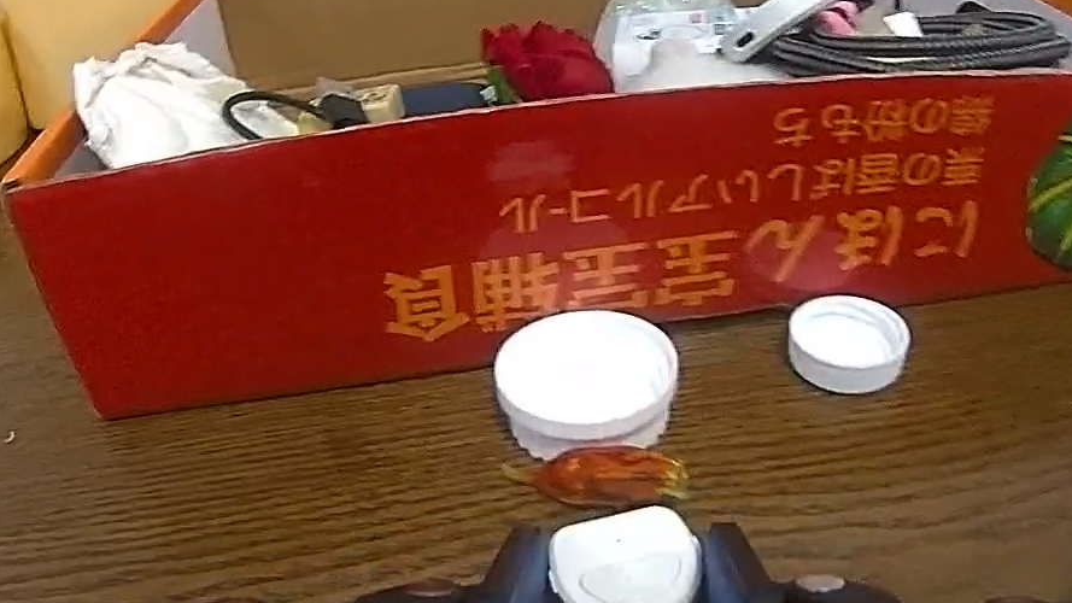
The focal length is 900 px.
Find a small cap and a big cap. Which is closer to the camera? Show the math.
Small cap: at (849, 344), depth ≈ 21.8 cm
Big cap: at (585, 382), depth ≈ 19.8 cm
Comparison: 19.8 < 21.8
Closer to the camera: big cap
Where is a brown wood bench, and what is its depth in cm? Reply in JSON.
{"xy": [30, 549], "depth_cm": 17.6}
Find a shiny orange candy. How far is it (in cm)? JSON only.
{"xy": [598, 474], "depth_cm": 18.2}
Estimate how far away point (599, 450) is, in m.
0.189
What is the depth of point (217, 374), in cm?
21.1
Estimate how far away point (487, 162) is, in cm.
19.1
